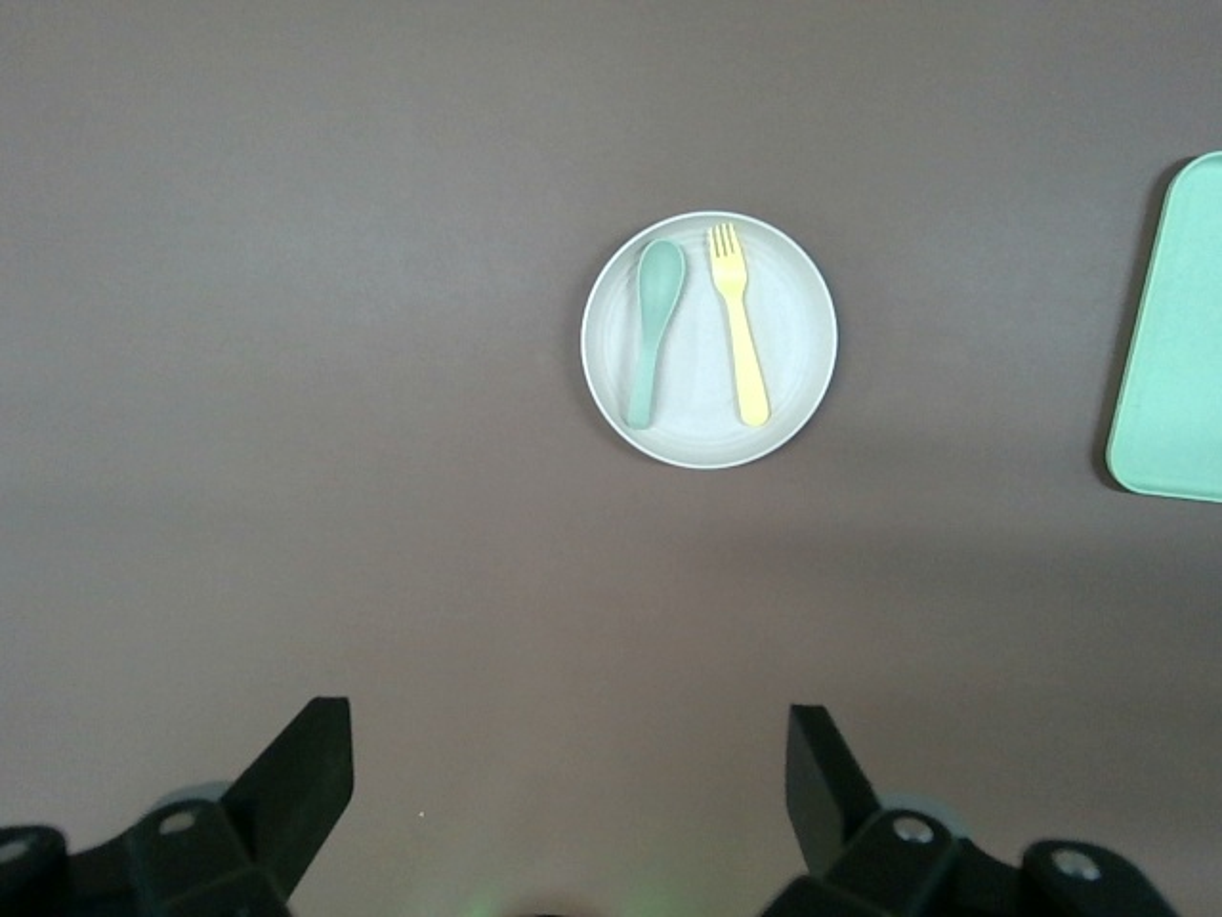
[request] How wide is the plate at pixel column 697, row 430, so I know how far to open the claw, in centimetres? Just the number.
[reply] 20.2
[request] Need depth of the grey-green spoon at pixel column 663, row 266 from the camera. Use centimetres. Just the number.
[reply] 57.9
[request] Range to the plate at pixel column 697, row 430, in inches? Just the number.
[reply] 24.2
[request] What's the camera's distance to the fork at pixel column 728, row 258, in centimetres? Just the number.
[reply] 58.3
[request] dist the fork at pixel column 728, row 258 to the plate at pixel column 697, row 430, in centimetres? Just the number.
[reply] 13.9
